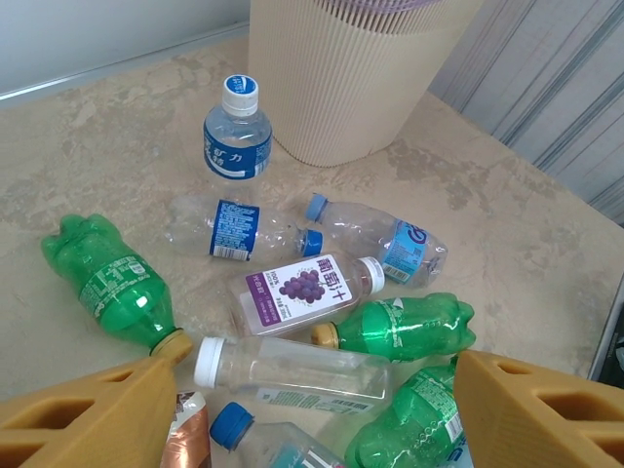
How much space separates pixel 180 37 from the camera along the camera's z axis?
0.685 metres

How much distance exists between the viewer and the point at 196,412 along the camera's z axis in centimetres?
26.6

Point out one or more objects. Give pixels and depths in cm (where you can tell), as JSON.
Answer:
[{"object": "clear white-capped bottle", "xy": [292, 369]}, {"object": "grape-labelled bottle", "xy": [308, 290], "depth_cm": 36.3}, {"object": "upright blue-labelled bottle", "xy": [237, 141], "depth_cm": 34.2}, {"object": "bin", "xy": [340, 78], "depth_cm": 39.2}]

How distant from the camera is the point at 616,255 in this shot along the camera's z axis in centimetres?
55.8

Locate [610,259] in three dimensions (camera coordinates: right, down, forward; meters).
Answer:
(0.443, 0.041, 0.550)

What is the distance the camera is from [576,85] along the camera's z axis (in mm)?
603

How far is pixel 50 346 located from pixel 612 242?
28.97 inches

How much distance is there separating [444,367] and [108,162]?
42.6cm

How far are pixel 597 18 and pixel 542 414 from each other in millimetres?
706

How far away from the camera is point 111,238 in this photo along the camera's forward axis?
334mm

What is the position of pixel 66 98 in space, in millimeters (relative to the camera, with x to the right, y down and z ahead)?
(-311, -171, 485)

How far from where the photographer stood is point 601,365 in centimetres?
43.9

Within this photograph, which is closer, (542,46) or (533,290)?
(533,290)

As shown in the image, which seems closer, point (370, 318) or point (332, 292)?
point (370, 318)

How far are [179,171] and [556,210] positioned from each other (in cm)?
55.8

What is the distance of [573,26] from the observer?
0.570m

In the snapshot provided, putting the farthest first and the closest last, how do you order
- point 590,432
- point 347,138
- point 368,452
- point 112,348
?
point 347,138, point 112,348, point 368,452, point 590,432

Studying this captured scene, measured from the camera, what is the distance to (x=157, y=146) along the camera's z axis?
474 mm
